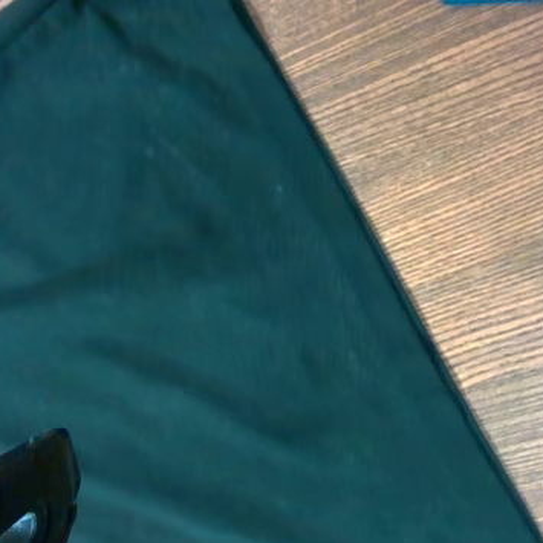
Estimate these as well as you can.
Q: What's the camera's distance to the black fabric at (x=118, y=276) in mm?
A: Approx. 251 mm
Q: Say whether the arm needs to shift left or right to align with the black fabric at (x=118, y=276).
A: Left
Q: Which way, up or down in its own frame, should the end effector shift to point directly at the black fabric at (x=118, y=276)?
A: Down
